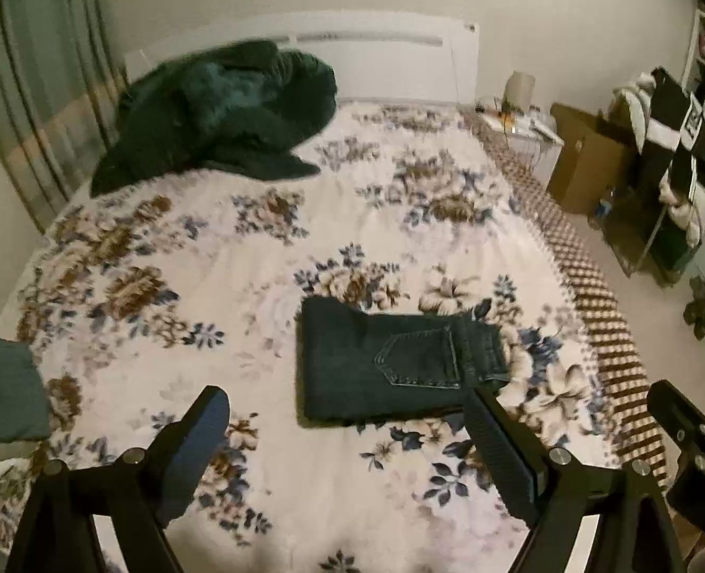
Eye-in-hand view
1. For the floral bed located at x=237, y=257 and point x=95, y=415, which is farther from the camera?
the floral bed located at x=237, y=257
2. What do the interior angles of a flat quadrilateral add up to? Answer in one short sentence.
They add up to 360 degrees.
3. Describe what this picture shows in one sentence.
Black robotic grippers reach over a bed with a flowered cover, where folded dark jeans lie near the middle and a dark green bundle sits by the white headboard.
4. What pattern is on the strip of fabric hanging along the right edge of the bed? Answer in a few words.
Brown and cream checks
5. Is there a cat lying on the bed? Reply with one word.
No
